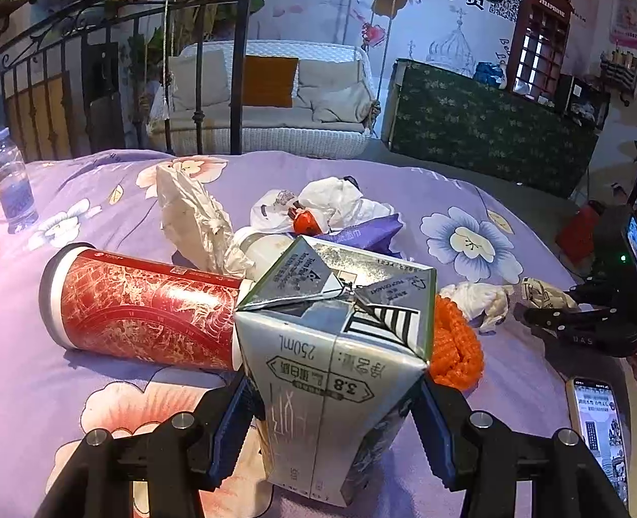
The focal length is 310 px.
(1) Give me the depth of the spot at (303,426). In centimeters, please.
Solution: 9.3 cm
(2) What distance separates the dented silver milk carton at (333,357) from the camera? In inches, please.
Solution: 3.1 in
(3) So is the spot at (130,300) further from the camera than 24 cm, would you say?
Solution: No
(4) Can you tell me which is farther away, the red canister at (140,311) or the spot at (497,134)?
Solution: The spot at (497,134)
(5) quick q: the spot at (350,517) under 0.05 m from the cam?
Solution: No
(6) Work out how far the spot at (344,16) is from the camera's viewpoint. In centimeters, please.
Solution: 188.5 cm
